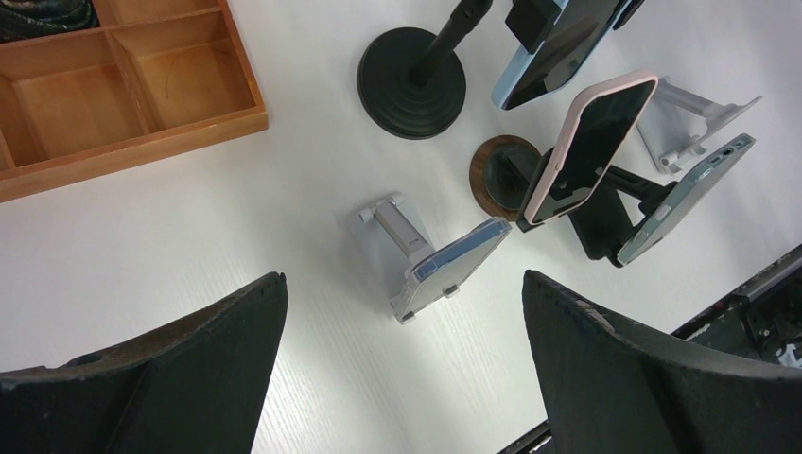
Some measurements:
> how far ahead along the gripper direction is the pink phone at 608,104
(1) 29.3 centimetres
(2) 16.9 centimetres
2
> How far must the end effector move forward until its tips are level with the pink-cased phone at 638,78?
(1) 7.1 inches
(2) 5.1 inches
1
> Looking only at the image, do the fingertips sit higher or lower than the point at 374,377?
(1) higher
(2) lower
1
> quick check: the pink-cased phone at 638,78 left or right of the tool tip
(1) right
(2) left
1
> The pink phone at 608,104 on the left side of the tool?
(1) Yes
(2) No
2
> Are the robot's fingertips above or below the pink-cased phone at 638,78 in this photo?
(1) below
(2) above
1
